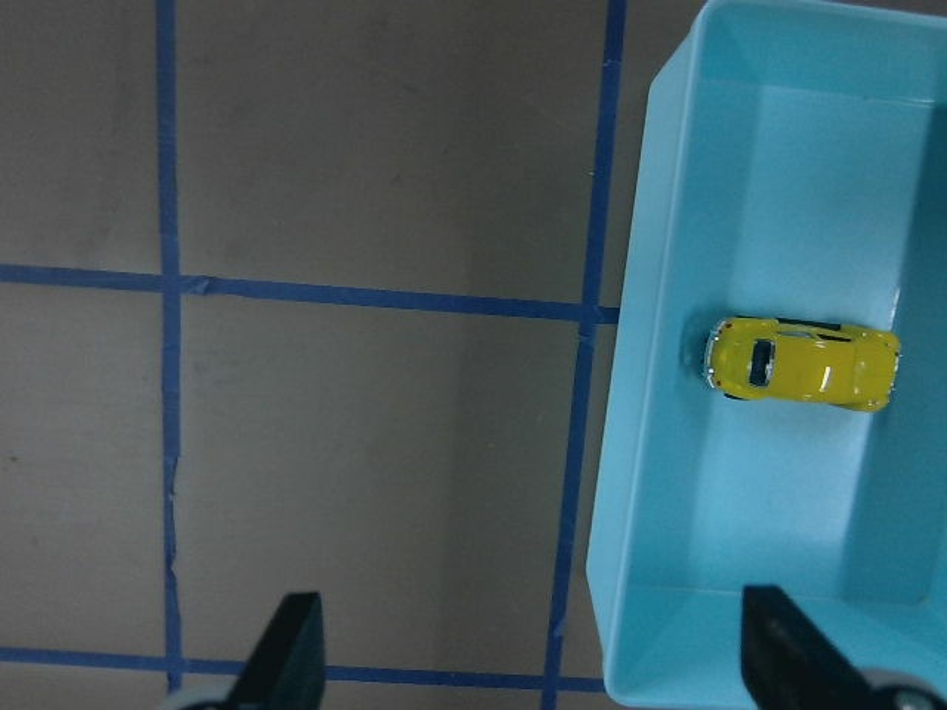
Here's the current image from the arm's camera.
finger alignment to the yellow car = Right 163 mm; up 36 mm
the yellow car approach depth from the gripper tips = 210 mm
